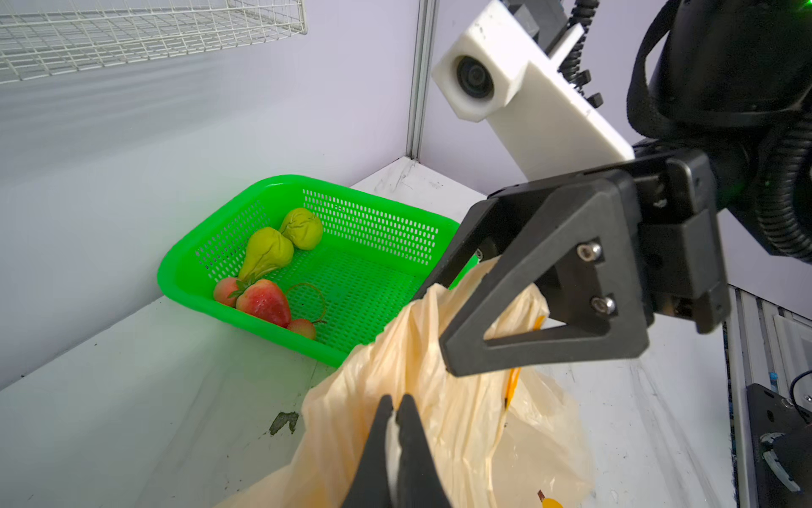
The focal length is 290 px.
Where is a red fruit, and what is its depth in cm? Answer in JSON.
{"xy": [263, 302], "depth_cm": 37.5}
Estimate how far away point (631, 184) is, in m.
0.11
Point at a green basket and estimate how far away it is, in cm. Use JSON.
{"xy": [379, 251], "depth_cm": 50.6}
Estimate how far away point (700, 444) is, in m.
0.35
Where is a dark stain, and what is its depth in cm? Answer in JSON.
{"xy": [283, 418], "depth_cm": 33.2}
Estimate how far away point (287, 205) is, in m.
0.50
